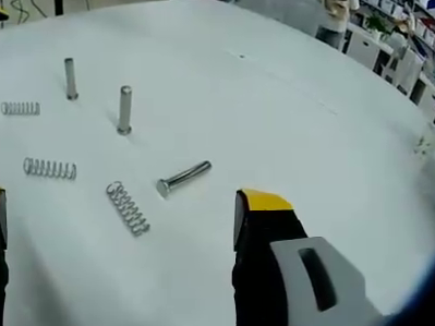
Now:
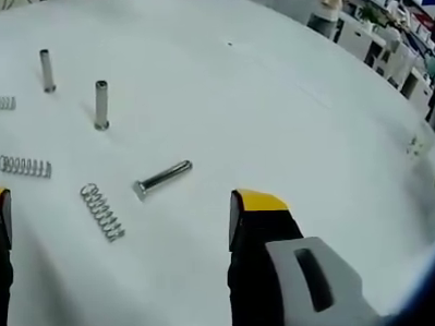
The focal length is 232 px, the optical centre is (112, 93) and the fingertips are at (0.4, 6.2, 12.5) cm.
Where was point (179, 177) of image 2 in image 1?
[200, 176]
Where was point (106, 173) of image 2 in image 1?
[130, 173]
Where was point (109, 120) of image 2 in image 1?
[131, 125]
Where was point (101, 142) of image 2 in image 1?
[124, 145]
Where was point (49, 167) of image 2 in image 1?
[74, 168]
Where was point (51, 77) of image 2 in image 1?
[74, 85]
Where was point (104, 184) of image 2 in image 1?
[128, 183]
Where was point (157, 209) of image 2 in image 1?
[179, 206]
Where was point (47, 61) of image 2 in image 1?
[71, 69]
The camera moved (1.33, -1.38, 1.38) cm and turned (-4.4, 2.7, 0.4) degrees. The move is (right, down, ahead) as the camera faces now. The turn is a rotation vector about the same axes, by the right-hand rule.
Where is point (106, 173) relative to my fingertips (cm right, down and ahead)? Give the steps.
Match in image 1: (130, 173)
Lens distortion: small
Without the rotation = (130, 173) rotated by (4.4, -2.7, -0.4) degrees = (119, 153)
Parallax in y = 153 − 173 = -20 px
Pixels from centre = 153 − 93 = 60 px
Depth = (focal length × move down − pixels from centre × move ahead) ÷ parallax = (232 × (-1.38) − 60 × 1.38) ÷ (-20) = (-320.16 − 82.8) ÷ (-20) = -402.96 ÷ (-20) = 20.1 cm
Right of the camera ≈ -0.6 cm
Down from the camera ≈ 7.3 cm
From the fingertips = (right, down, depth) − fingertips = (-0.6, 7.3, 20.1) − (0.4, 6.2, 12.5) = (-1.0, 1.1, 7.6) cm
Would the fingertips close on that exact spot? no
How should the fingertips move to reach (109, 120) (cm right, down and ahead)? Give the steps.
Match in image 1: (131, 125)
Lens distortion: small
Without the rotation = (131, 125) rotated by (4.4, -2.7, -0.4) degrees = (120, 107)
Parallax in y = 107 − 120 = -13 px
Pixels from centre = 107 − 93 = 14 px
Depth = (focal length × move down − pixels from centre × move ahead) ÷ parallax = (232 × (-1.38) − 14 × 1.38) ÷ (-13) = (-320.16 − 19.32) ÷ (-13) = -339.48 ÷ (-13) = 26.1 cm
Right of the camera = (x − centre x) × depth ÷ focal length = (109 − 112) × 26.1 ÷ 232 = -0.3 cm
Down from the camera = (y − centre y) × depth ÷ focal length = (120 − 93) × 26.1 ÷ 232 = 3.0 cm
From the fingertips = (right, down, depth) − fingertips = (-0.3, 3.0, 26.1) − (0.4, 6.2, 12.5) = (-0.7, -3.2, 13.6) cm
Would the fingertips close on that exact spot? no
